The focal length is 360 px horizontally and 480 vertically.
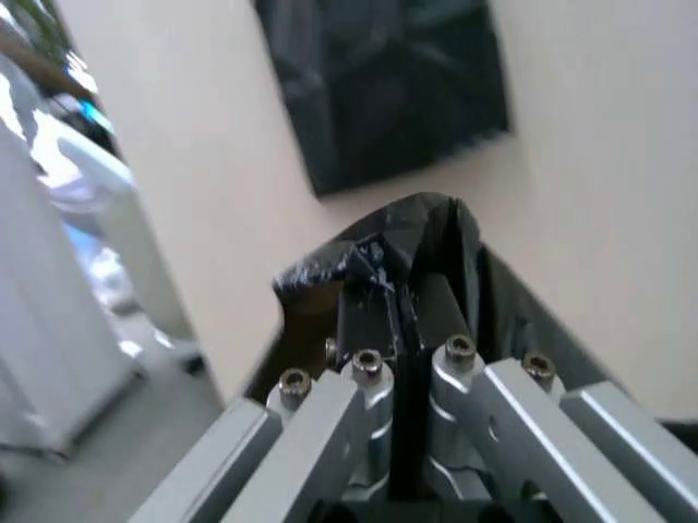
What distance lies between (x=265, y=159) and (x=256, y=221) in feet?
0.304

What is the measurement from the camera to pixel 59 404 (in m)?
1.051

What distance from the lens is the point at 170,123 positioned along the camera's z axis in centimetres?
62.7

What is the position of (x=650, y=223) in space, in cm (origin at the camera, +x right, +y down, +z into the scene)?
(35.8, -3.5, 40.8)

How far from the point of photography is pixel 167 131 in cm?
63.7

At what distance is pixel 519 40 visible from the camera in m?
0.397

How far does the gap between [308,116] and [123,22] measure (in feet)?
1.211

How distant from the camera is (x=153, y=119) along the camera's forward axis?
2.092 feet

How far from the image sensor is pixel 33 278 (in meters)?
1.072

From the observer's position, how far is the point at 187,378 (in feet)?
4.027

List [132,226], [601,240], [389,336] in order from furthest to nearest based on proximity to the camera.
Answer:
1. [132,226]
2. [601,240]
3. [389,336]

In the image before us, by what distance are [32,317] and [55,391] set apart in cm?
18.2

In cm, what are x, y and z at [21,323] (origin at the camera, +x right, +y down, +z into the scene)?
(-96.0, 13.2, 103.6)

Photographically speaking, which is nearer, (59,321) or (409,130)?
(409,130)

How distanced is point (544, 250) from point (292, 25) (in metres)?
0.397

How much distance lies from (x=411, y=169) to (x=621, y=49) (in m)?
0.233

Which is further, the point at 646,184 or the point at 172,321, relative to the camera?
the point at 172,321

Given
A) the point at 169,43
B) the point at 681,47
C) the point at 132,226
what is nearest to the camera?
the point at 681,47

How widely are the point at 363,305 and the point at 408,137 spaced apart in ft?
1.086

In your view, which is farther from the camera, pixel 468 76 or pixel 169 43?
pixel 169 43

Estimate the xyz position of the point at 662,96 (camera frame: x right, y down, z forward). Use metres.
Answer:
(0.333, -0.132, 0.365)

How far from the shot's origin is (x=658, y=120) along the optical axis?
37.3 cm

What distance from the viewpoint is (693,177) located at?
0.379 metres
